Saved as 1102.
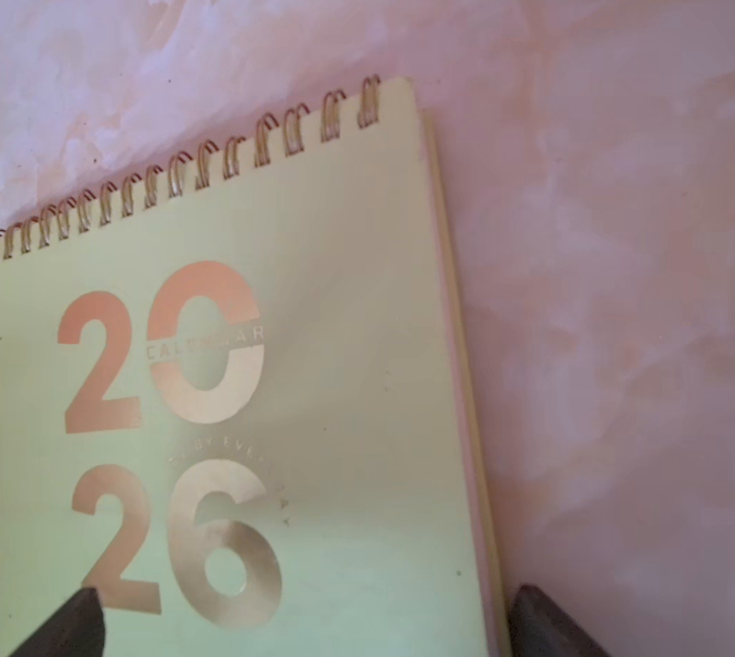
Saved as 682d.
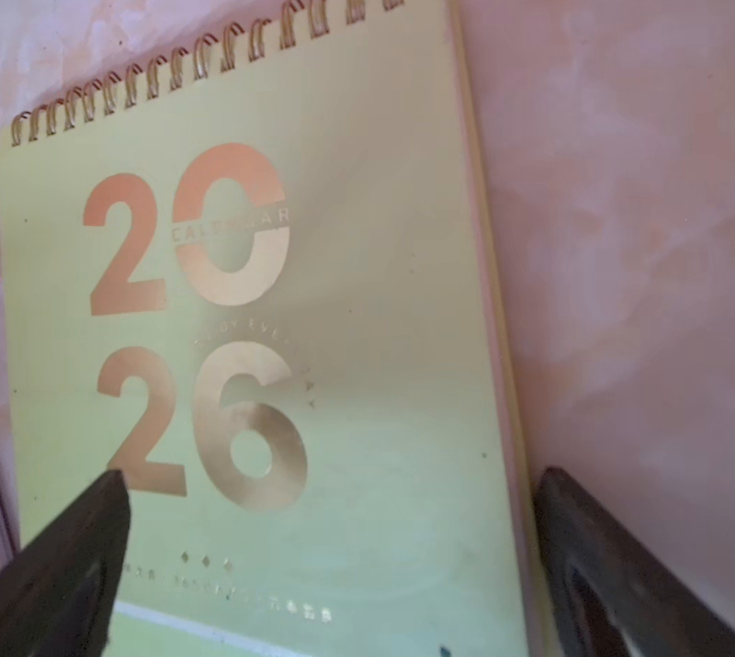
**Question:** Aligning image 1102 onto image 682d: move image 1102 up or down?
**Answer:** Up.

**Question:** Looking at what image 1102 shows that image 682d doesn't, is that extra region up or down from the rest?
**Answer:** Up.

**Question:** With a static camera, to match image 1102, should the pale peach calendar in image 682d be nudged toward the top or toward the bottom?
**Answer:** Toward the bottom.

